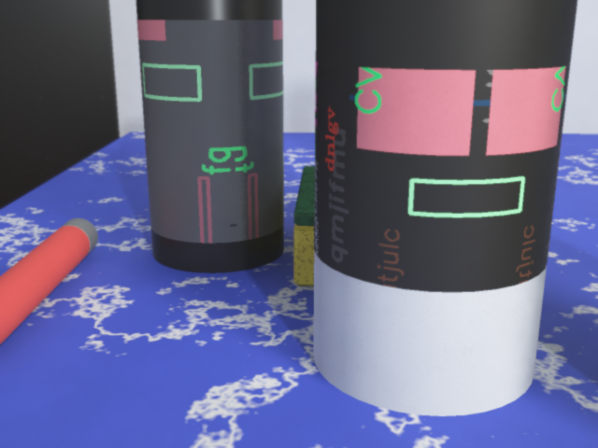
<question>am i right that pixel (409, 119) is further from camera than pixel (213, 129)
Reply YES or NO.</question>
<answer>NO</answer>
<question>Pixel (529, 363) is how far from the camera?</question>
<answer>0.211 meters</answer>
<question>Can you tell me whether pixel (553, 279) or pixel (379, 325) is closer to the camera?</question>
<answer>pixel (379, 325)</answer>
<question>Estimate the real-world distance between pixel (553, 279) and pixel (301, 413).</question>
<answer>0.160 meters</answer>
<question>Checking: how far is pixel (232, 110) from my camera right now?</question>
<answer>0.293 meters</answer>
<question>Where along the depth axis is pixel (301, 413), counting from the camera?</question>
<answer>0.201 meters</answer>
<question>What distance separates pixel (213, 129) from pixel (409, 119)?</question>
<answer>0.135 meters</answer>
